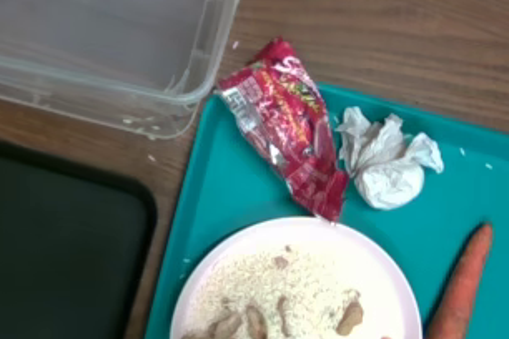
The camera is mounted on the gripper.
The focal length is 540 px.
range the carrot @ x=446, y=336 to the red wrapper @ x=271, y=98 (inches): 8.5
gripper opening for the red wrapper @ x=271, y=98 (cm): 5.5
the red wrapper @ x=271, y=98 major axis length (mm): 121
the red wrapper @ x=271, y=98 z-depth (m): 0.384
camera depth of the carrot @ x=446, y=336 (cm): 39.7
